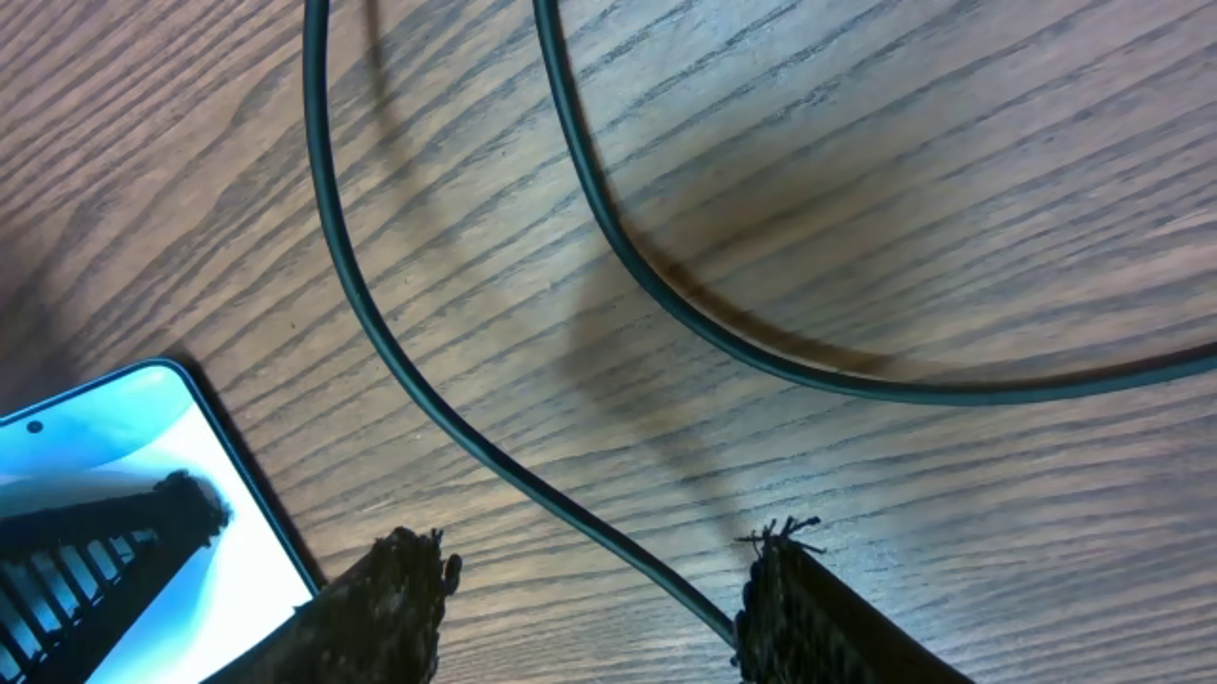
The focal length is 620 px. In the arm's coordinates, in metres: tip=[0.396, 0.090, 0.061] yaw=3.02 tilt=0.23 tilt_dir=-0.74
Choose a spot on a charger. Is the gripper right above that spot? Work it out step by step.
Charger: at (358, 285)
Going straight down, the gripper lands at: (654, 396)
Gap right in the picture ≈ -0.064 m
Gap up in the picture ≈ 0.031 m
Picture right, in the arm's axes = (cos(yaw), sin(yaw)) = (cos(3.02), sin(3.02)) = (-0.993, 0.121)
Picture up, in the arm's axes = (-sin(yaw), cos(yaw)) = (-0.121, -0.993)
Move = gap right · picture right + gap up · picture up = -0.064 · (-0.993, 0.121) + 0.031 · (-0.121, -0.993) = (0.060, -0.039) m
New position = tip + move = (0.396, 0.090) + (0.060, -0.039) = (0.456, 0.051) m
Distance to move = √(0.060² + (-0.039)²) = 0.072 m
Lined up (within 0.02 m)? 0.072 ≥ 0.02, so no
